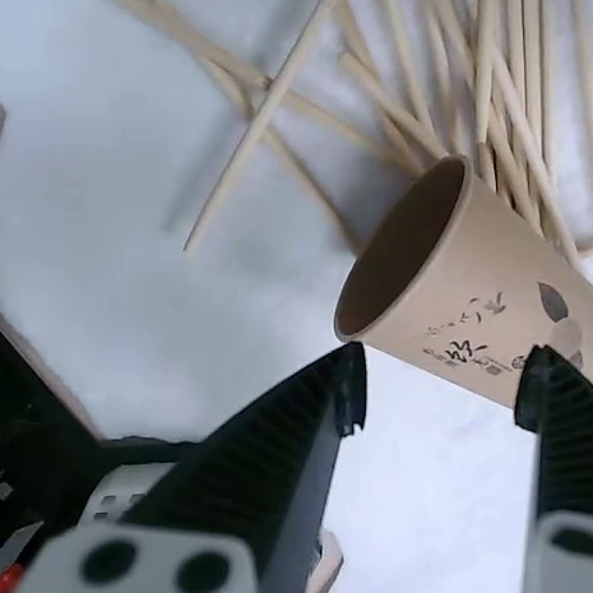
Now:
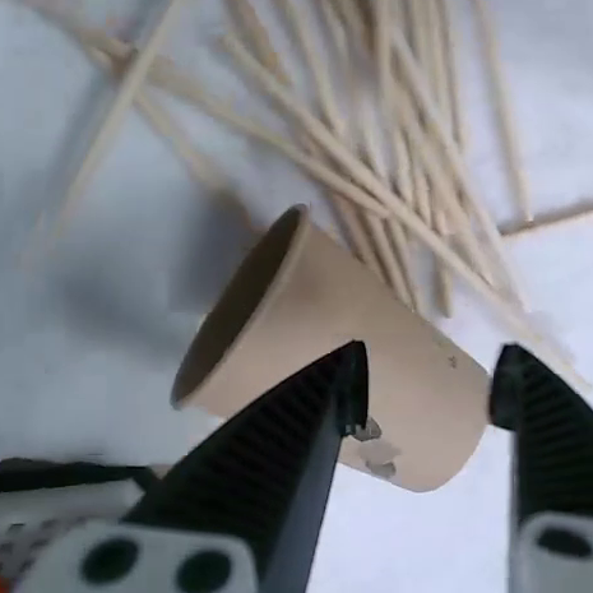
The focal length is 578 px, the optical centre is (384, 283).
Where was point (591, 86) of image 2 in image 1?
out of view
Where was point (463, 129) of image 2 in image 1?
[552, 147]
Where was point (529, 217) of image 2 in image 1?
out of view
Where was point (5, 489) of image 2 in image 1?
[126, 462]
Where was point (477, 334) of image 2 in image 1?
hidden
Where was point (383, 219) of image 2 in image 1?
hidden
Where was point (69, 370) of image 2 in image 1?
[186, 360]
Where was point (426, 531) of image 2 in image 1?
[493, 516]
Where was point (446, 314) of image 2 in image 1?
hidden
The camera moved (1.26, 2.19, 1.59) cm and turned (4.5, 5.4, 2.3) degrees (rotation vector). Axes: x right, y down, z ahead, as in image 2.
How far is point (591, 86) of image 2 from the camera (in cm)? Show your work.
Match in image 1: out of view, so can't triangulate
Depth ≈ 23.5 cm
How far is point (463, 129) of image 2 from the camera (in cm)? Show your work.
Match in image 1: (552, 147)
Lens distortion: small
Without the rotation = (552, 147) rotated by (-4.5, -5.4, -2.3) degrees = (488, 191)
Shift in y = 191 − 129 = 62 px
Pixels from centre = 191 − 283 = -92 px
Depth = (focal length × move down − pixels from centre × move ahead) / shift = (578 × 2.19 − (-92) × 1.59) / 62 = (1265.82 − (-146.28)) / 62 = 1412.1 / 62 = 22.8 cm
